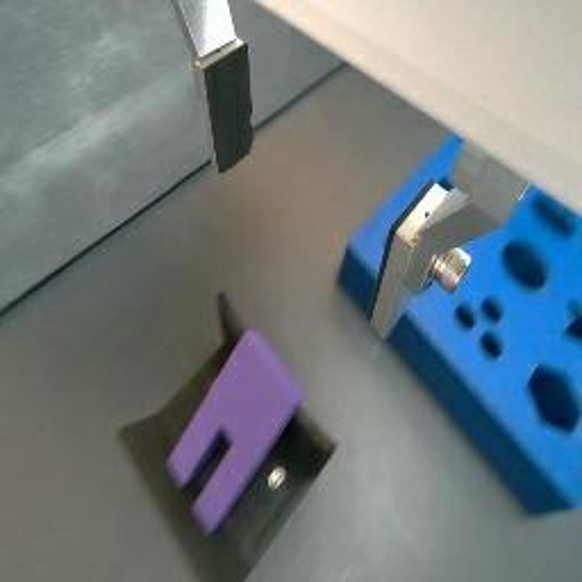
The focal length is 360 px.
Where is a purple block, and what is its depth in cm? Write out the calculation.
Pixel: (255, 394)
Edges: (198, 412), (266, 453)
Span in pixels = √((266 - 198)² + (453 - 412)²) = 79 px
Actual span ≈ 5.6 cm
Distance = focal length · actual span / span in pixels = 360 · 5.6 / 79 = 25.5 cm
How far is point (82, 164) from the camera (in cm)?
34.5
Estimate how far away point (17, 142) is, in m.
0.318
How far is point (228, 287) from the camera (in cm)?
35.7
